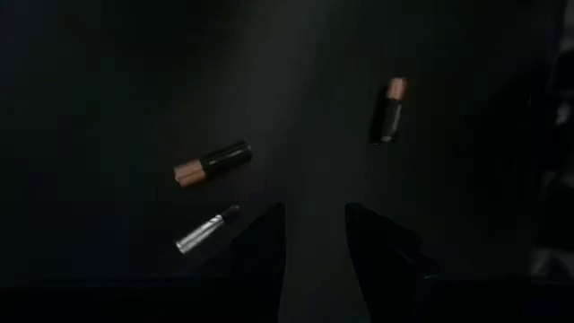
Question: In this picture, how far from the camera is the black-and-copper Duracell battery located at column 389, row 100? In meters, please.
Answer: 0.221 m

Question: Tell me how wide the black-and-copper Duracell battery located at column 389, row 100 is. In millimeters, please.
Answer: 20 mm

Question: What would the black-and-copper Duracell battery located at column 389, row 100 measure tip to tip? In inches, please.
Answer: 2.0 in

